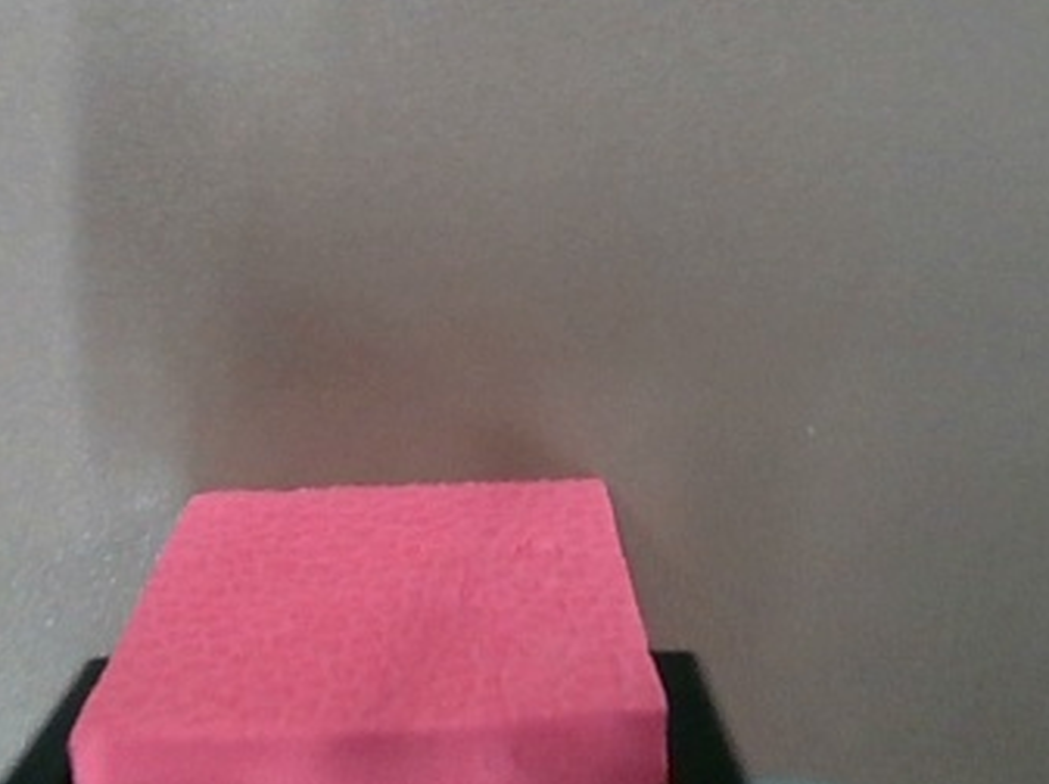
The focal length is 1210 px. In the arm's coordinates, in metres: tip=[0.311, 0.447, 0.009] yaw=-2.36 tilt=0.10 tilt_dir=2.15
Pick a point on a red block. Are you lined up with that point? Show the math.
Red block: pixel (371, 738)
Spot straight below the gripper: (391, 701)
Error right in the picture ≈ 0.002 m
Error up in the picture ≈ 0.026 m (as if seen from straight overhead; perspective puts the point's pixel below the landing spot)
Picture right, in the arm's axes = (cos(yaw), sin(yaw)) = (cos(-2.36), sin(-2.36)) = (-0.710, -0.704)
Picture up, in the arm's axes = (-sin(yaw), cos(yaw)) = (0.704, -0.710)
Move = error right * picture right + error up * picture up = 0.002 * (-0.710, -0.704) + 0.026 * (0.704, -0.710) = (0.017, -0.020) m
Target = tip + move = (0.311, 0.447) + (0.017, -0.020) = (0.328, 0.427) m
Distance to move = sqrt(0.017^2 + (-0.020)^2) = 0.026 m
Lined up (within 0.02 m)? 0.026 >= 0.02, so no
